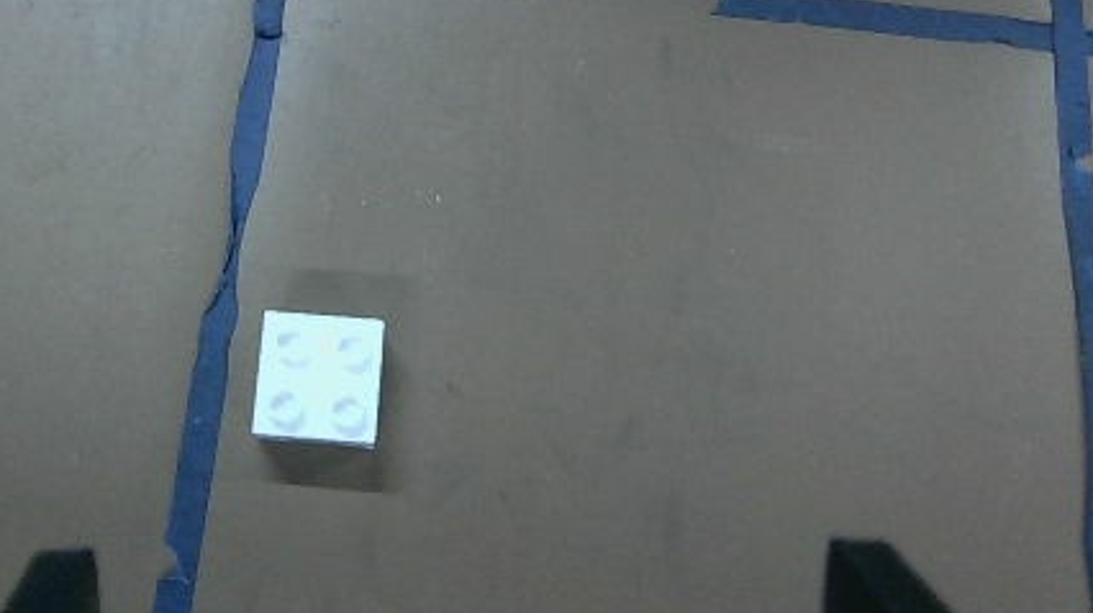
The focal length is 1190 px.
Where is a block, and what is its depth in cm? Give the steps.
Position in the image: (319, 357)
Endpoints: (313, 440), (323, 315)
Apparent span = sqrt((323 - 313)^2 + (440 - 315)^2) = 125 px
Real span ≈ 3.2 cm
Depth = focal length * real span / apparent span = 1190 * 3.2 / 125 = 30.5 cm
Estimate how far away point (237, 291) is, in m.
0.333
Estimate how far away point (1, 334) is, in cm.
33.0
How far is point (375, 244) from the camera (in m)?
0.337
